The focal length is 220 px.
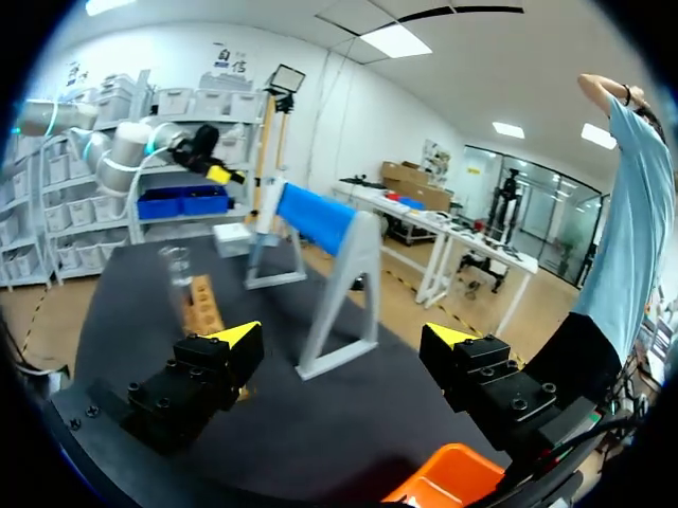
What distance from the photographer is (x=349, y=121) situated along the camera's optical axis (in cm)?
272.1

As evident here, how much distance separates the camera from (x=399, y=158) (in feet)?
11.780

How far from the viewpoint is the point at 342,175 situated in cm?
302.2

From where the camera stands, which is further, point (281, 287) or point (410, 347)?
point (281, 287)

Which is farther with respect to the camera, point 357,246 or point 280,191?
point 280,191

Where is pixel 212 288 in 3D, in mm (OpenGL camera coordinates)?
(-326, -103, -483)

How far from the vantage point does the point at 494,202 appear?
247.5 centimetres

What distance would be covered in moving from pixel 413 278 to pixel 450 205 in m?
2.107

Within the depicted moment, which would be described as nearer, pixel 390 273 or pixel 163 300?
pixel 163 300

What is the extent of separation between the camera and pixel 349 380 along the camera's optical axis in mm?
329

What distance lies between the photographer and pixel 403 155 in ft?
11.816

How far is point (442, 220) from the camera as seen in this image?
1.727m

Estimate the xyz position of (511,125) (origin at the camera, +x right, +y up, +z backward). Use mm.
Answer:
(3117, 2261, -2808)

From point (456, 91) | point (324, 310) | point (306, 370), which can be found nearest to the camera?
point (324, 310)

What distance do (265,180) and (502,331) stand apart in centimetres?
294.1

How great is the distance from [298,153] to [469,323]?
260.3 cm

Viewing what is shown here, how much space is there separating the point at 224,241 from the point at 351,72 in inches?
118.36

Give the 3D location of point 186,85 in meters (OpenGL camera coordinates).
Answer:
(-1.565, 1.620, -1.362)

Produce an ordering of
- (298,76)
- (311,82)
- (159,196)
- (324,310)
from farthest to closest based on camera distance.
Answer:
(311,82), (159,196), (298,76), (324,310)

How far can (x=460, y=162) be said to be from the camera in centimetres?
495.9

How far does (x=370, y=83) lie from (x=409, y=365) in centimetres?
347.9

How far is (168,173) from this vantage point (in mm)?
1673

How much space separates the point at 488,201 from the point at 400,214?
4267 mm
